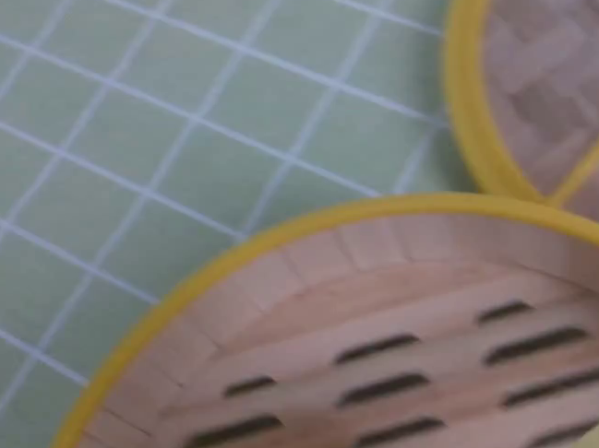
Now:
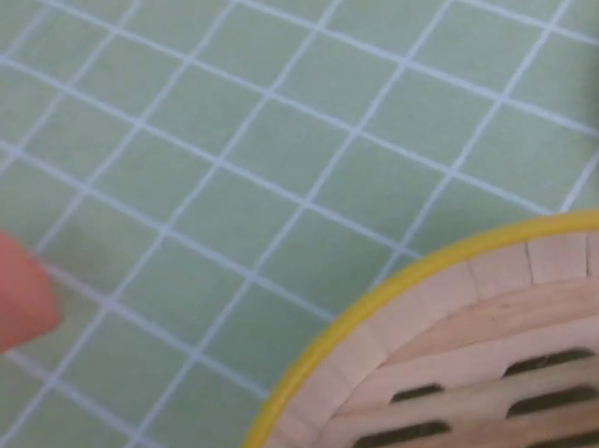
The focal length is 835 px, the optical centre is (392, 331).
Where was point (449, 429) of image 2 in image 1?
[279, 423]
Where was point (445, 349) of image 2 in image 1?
[270, 339]
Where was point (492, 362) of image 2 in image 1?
[321, 352]
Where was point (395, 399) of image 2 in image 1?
[227, 394]
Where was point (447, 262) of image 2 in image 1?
[257, 253]
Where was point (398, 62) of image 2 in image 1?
[236, 49]
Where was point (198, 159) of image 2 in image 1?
[40, 151]
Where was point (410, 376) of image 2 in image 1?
[240, 369]
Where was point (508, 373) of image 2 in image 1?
[337, 363]
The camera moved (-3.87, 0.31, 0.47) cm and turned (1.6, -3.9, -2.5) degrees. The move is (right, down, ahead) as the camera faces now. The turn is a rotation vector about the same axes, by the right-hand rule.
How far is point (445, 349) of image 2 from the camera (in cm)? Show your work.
Same point in image 1: (270, 339)
Lens distortion: small
With the camera's turn undone = (270, 339) rotated by (-1.6, 3.9, 2.5) degrees = (327, 358)
Parallax in x = 327 − 445 = -118 px
Pixels from centre = 327 − 392 = -65 px
Depth = (focal length × move right − pixels from centre × move ahead) / parallax = (835 × (-3.87) − (-65) × 0.47) / (-118) = (-3231.45 − (-30.55)) / (-118) = -3200.9 / (-118) = 27.1 cm
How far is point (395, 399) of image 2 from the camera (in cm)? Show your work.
Same point in image 1: (227, 394)
Lens distortion: small
With the camera's turn undone = (227, 394) rotated by (-1.6, 3.9, 2.5) degrees = (282, 411)
Parallax in x = 282 − 395 = -113 px
Pixels from centre = 282 − 392 = -110 px
Depth = (focal length × move right − pixels from centre × move ahead) / parallax = (835 × (-3.87) − (-110) × 0.47) / (-113) = (-3231.45 − (-51.7)) / (-113) = -3179.75 / (-113) = 28.1 cm
